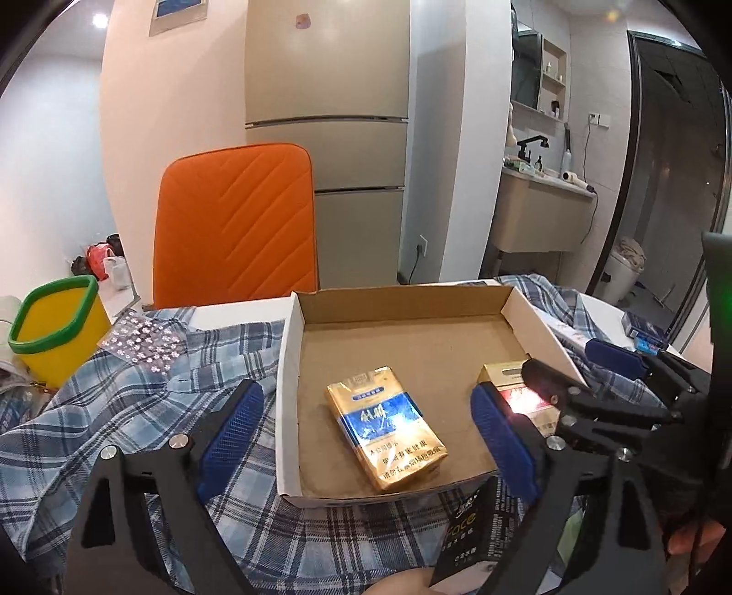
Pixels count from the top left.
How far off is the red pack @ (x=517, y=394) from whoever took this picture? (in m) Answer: 0.195
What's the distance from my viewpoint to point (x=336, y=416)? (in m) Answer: 0.190
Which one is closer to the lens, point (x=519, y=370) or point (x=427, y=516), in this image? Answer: point (x=427, y=516)
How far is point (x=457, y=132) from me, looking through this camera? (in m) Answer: 0.920
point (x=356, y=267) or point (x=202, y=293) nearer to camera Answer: point (x=202, y=293)
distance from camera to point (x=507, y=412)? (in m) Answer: 0.084
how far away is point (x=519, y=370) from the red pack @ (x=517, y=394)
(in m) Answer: 0.029
